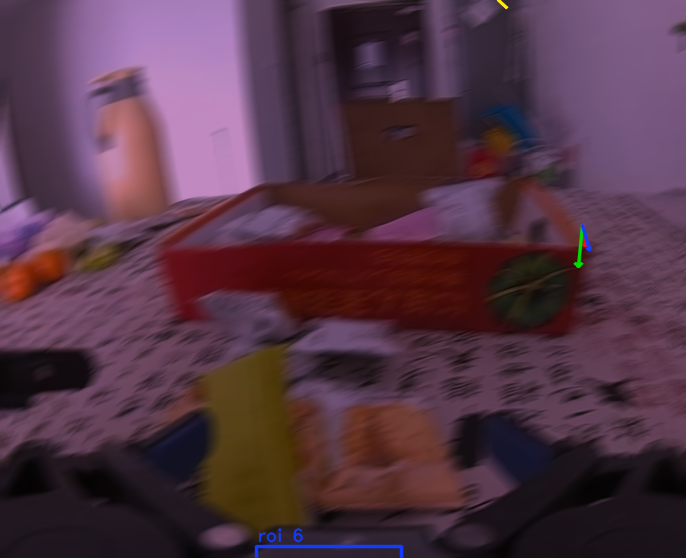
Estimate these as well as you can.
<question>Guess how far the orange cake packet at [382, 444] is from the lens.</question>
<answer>about 0.166 m</answer>
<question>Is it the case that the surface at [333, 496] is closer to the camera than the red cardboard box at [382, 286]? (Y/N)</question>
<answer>Y</answer>
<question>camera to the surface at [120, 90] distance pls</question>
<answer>about 0.650 m</answer>
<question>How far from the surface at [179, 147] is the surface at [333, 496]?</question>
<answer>about 3.156 m</answer>
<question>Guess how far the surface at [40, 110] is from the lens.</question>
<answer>about 2.881 m</answer>
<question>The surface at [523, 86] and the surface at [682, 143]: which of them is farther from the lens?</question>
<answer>the surface at [523, 86]</answer>
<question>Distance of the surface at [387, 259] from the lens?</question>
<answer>about 0.271 m</answer>
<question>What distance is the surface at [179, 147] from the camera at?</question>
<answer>about 2.851 m</answer>
